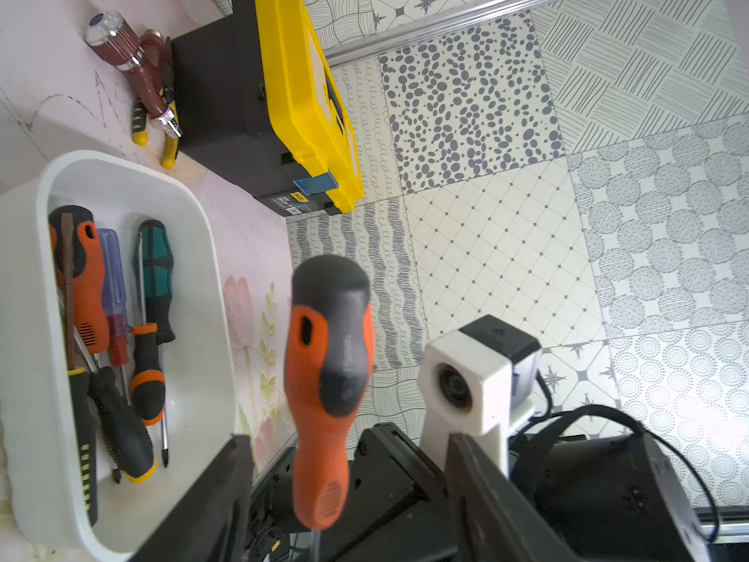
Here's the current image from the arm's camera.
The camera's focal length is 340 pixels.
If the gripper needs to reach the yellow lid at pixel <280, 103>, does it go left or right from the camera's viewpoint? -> left
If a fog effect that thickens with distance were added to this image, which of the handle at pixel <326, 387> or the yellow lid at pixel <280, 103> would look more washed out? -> the yellow lid
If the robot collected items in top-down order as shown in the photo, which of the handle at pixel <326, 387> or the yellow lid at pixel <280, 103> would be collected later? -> the handle
